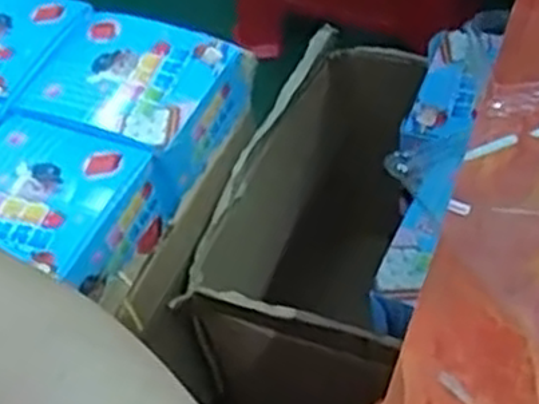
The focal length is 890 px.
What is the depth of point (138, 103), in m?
0.831
